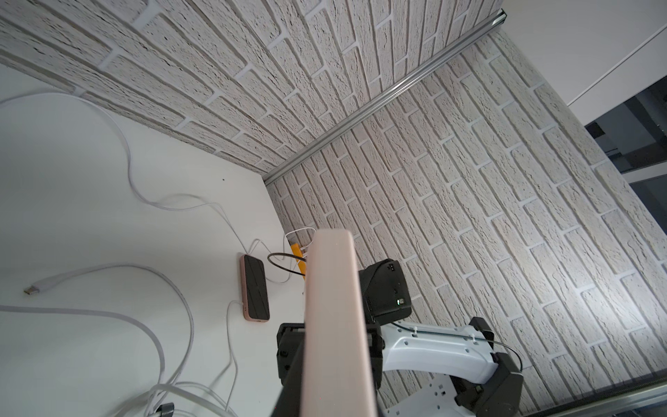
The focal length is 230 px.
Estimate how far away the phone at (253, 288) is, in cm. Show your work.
True size ≈ 14.3 cm
Endpoints: (251, 256), (257, 321)
Apparent size = √((257 − 251)² + (321 − 256)²) = 65 px
Distance from the camera = focal length × true size / apparent size = 230 × 14.3 / 65 = 50.6 cm
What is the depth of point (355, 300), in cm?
6.9
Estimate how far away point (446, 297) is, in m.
0.722
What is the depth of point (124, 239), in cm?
35.5
